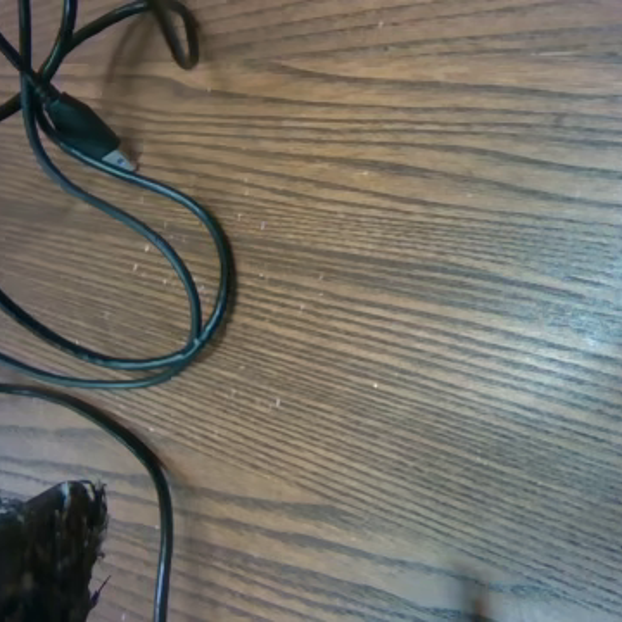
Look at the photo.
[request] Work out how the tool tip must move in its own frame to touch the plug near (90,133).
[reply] 143 mm left, 37 mm up, 202 mm forward
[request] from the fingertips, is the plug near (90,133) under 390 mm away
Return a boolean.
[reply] true
